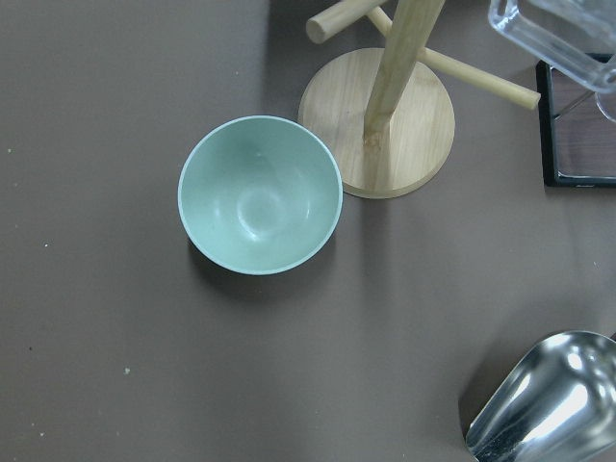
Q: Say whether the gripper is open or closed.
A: I can't tell, because the gripper's jaws can't be clearly made out in the photo.
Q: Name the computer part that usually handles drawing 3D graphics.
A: The graphics card (GPU)
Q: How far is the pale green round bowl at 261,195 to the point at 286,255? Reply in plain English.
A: Measured point to point, the pale green round bowl at 261,195 and the point at 286,255 are 0.068 metres apart.
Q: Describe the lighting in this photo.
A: Dim, with soft shadows
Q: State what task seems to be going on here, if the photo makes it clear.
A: The photo doesn't make the task clear, as it only shows some kitchen-type items on a dark surface.
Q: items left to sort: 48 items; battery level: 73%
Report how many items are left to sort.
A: There are 48 items left to sort.
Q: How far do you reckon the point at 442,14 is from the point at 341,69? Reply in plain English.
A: In the real scene, the point at 442,14 and the point at 341,69 are separated by 0.128 metres, point to point.
